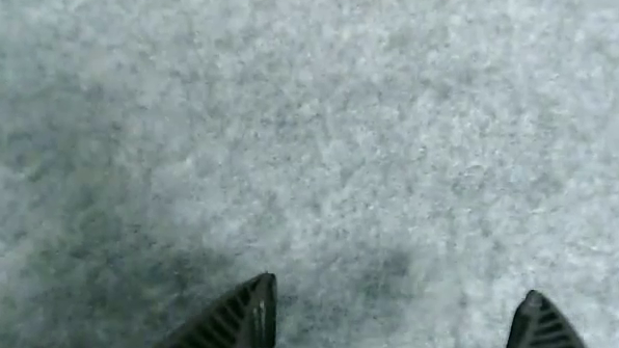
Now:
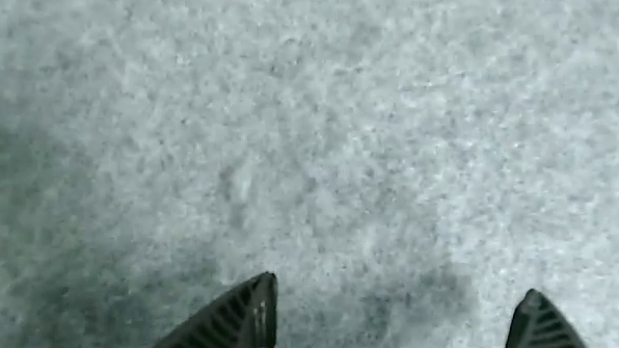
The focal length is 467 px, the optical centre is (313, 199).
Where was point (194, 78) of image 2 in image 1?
[386, 171]
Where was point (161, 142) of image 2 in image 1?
[341, 216]
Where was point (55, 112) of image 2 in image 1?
[261, 160]
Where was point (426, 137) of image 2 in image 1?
[581, 295]
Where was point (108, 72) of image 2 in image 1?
[315, 141]
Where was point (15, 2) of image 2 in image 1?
[255, 59]
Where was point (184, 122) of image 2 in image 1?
[366, 205]
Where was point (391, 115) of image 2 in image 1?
[553, 263]
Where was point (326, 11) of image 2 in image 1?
[516, 154]
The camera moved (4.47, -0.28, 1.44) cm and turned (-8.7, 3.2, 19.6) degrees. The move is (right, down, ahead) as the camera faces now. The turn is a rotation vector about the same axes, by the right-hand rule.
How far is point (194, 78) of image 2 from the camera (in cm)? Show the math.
Same point in image 1: (386, 171)
Lens distortion: small
Without the rotation = (386, 171) rotated by (8.7, -3.2, -19.6) degrees = (335, 81)
Disparity in x = 335 - 194 = 141 px
Pixels from centre = 335 - 313 = 22 px
Depth = (focal length * move right - pixels from centre * move ahead) / disparity = (467 * 4.47 - 22 * 1.44) / 141 = (2087.49 - 31.68) / 141 = 2055.81 / 141 = 14.6 cm
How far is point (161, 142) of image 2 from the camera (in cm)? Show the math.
Same point in image 1: (341, 216)
Lens distortion: small
Without the rotation = (341, 216) rotated by (8.7, -3.2, -19.6) degrees = (307, 140)
Disparity in x = 307 - 161 = 146 px
Pixels from centre = 307 - 313 = -6 px
Depth = (focal length * move right - pixels from centre * move ahead) / disparity = (467 * 4.47 - (-6) * 1.44) / 146 = (2087.49 - (-8.64)) / 146 = 2096.13 / 146 = 14.4 cm
